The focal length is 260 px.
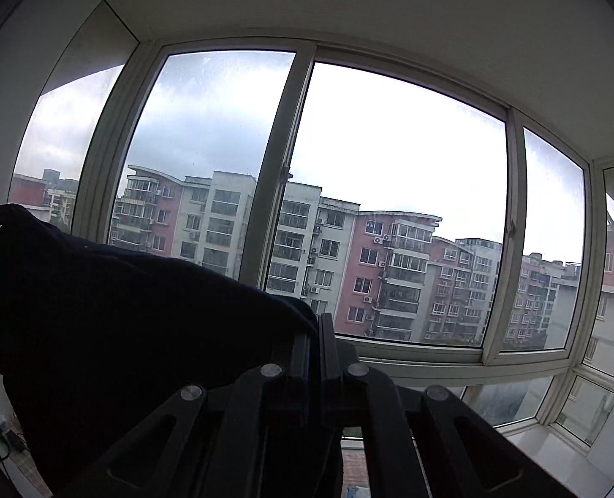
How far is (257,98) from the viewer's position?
744mm

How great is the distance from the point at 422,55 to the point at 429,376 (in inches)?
45.07

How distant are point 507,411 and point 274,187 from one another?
1.416 m

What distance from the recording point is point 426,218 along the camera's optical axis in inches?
30.23

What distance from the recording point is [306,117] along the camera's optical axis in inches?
29.91

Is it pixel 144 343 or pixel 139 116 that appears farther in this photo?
pixel 139 116

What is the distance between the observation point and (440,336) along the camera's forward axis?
31.07 inches

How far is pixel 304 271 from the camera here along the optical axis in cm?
78.5

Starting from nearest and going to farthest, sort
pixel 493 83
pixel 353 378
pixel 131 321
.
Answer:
pixel 353 378, pixel 131 321, pixel 493 83

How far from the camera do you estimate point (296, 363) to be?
0.280 feet

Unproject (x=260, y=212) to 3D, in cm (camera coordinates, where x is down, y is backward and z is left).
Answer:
(-10.3, -73.1, 13.3)

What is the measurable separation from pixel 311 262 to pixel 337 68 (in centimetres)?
68.3

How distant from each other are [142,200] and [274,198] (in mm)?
475

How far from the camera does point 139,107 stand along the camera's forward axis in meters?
0.723

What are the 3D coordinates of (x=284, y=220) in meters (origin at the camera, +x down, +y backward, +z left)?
(-0.085, -0.776, 0.066)

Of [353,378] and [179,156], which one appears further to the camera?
[179,156]

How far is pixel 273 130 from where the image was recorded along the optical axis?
2.386ft
